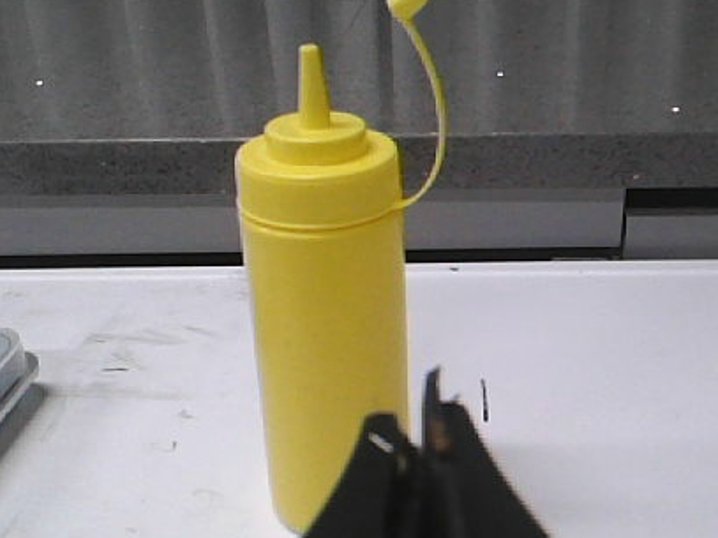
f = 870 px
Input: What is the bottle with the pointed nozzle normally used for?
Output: It is normally used for storing and dispensing sauces or condiments.
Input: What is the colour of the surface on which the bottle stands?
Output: The surface is white.
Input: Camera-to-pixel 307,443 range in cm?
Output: ~34.6 centimeters.
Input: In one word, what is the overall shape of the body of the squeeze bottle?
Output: Cylindrical
